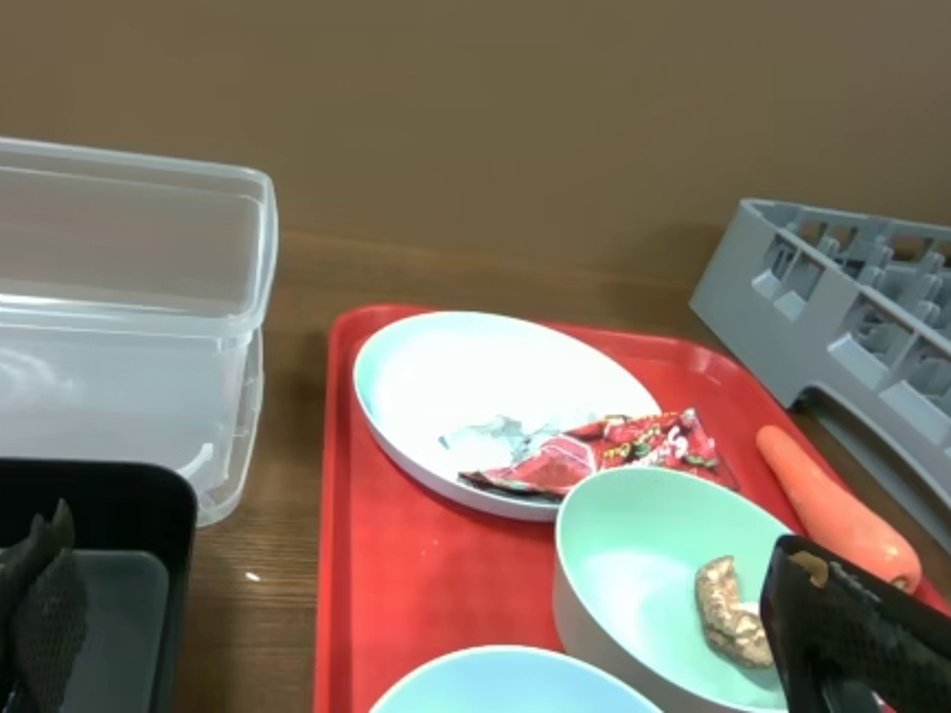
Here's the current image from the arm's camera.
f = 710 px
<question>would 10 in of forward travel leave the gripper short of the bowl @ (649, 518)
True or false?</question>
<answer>False</answer>
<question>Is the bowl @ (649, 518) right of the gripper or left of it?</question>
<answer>Right</answer>
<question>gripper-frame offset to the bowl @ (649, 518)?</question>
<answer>4.2 in right / 6.2 in down / 7.4 in forward</answer>
